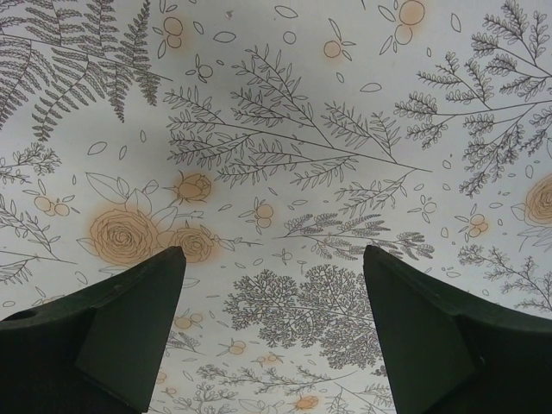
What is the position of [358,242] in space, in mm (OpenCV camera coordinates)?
(54, 21, 225)

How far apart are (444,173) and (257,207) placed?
117 mm

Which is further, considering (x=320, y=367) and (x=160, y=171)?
(x=320, y=367)

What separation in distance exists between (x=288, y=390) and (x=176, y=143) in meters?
0.23

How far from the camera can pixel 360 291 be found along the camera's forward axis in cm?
24.4

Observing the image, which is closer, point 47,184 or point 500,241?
point 47,184

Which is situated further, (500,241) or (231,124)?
(500,241)

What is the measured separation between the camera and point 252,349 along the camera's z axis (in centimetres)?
26.2

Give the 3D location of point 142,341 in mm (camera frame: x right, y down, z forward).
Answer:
(-41, 40, 104)

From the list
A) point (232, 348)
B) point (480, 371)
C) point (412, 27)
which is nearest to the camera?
point (480, 371)

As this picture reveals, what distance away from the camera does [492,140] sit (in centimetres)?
20.0

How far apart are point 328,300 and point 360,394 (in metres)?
0.12

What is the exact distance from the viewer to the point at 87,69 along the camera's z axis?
166 millimetres

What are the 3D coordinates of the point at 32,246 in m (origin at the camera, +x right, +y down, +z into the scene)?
(-0.150, 0.022, 0.207)

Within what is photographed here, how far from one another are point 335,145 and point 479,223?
0.12 meters

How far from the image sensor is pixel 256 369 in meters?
0.27

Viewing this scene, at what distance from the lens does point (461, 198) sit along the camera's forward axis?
0.22 m

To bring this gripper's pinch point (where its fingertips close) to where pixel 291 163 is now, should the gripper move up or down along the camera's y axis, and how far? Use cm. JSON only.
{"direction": "up", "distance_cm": 4.7}

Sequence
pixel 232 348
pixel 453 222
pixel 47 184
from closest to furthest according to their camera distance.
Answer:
pixel 47 184, pixel 453 222, pixel 232 348

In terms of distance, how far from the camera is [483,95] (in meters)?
0.19

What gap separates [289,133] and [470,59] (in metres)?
0.10

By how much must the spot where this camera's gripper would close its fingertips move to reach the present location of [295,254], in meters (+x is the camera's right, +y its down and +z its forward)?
(0.014, 0.010, 0.076)

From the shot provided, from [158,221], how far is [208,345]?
4.32 inches

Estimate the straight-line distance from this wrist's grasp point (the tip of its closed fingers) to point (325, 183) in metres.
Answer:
0.07

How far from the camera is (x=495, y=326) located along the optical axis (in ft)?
0.20

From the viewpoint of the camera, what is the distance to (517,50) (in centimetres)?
17.8

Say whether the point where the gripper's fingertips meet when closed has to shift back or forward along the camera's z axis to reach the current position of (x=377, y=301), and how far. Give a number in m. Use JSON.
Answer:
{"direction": "back", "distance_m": 0.020}
